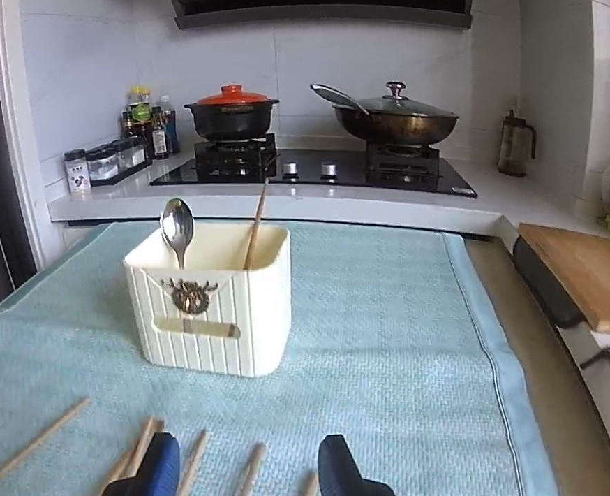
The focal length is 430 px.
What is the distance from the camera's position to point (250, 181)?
35.59 inches

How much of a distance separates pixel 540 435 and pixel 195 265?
0.417m

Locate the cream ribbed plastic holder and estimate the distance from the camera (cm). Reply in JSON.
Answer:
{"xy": [211, 308], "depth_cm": 38.4}

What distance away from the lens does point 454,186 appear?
2.905 ft

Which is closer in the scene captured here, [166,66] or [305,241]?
[305,241]

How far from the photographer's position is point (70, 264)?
66.8cm

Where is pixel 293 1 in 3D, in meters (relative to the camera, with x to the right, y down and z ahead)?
(-0.008, -0.697, 1.063)

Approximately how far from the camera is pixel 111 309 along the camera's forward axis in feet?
1.733

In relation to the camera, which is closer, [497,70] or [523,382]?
[523,382]

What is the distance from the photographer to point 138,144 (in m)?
1.116

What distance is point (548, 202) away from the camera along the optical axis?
2.834 feet

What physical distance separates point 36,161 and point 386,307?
81.1cm

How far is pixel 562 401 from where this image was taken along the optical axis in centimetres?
37.2

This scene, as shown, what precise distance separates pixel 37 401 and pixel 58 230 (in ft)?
2.161

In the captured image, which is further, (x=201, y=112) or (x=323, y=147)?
(x=323, y=147)

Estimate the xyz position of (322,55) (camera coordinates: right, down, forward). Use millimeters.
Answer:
(68, -580, 1196)

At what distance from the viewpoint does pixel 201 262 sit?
490 mm

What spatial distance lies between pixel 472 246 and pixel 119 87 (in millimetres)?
1068
